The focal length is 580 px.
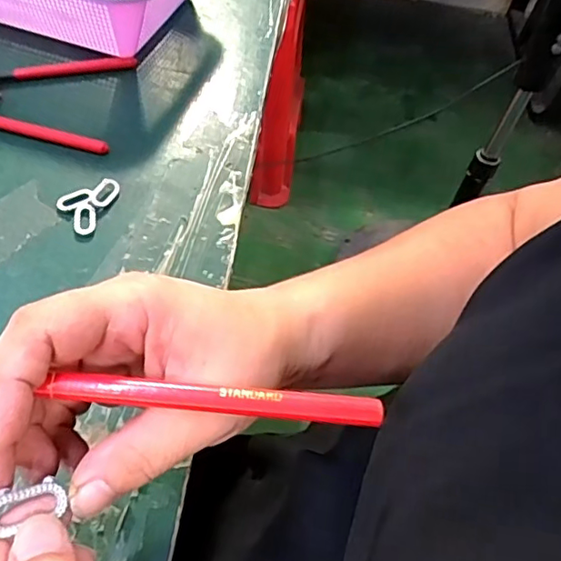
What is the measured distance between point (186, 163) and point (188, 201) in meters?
0.038

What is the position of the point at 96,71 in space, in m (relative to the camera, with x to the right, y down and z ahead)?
(-0.150, -0.171, 0.450)

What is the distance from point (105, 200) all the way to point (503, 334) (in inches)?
10.30

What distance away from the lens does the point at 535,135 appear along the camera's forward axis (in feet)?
5.524

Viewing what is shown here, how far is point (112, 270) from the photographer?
347 mm

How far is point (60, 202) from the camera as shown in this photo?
367 mm

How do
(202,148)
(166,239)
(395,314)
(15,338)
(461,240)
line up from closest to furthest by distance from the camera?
(15,338) → (395,314) → (461,240) → (166,239) → (202,148)

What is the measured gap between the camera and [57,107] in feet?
1.407

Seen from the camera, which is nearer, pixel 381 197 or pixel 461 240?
pixel 461 240

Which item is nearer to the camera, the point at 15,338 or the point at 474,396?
the point at 15,338

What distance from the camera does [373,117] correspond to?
5.582 feet

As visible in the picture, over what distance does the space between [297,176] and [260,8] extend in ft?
2.886

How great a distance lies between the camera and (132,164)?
397 mm

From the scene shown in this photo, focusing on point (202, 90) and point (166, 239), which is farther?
point (202, 90)

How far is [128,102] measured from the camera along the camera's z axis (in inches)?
17.41

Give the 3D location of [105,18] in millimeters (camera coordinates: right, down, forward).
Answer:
(-134, -201, 419)

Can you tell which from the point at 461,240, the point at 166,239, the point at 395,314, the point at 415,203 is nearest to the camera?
the point at 395,314

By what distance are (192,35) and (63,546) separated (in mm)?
444

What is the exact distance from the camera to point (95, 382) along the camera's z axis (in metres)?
0.190

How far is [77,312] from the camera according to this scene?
18.4 cm

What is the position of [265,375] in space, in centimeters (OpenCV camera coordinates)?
(-0.6, 3.5, 21.7)

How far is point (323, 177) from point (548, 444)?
1336 mm

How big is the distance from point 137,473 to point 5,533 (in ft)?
0.141
